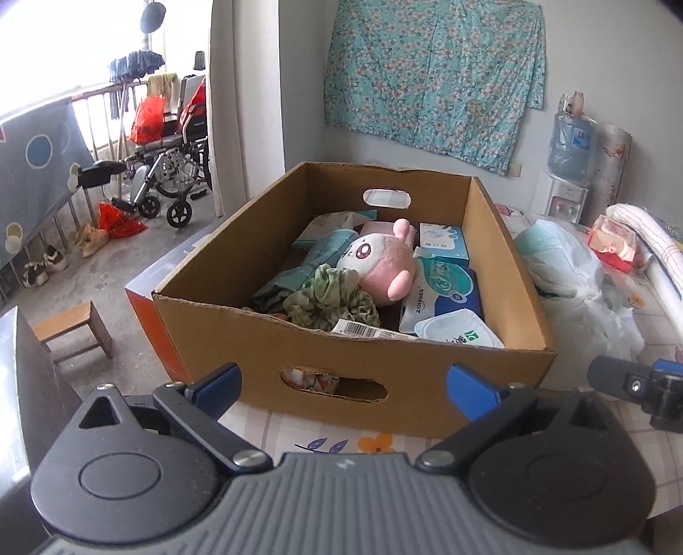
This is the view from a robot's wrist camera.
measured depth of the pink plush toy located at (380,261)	32.6 cm
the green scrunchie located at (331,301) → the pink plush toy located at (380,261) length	6.6 cm
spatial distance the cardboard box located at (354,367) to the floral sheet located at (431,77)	186.1 cm
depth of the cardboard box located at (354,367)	20.2 cm
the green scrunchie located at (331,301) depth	31.0 cm
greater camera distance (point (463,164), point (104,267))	point (463,164)
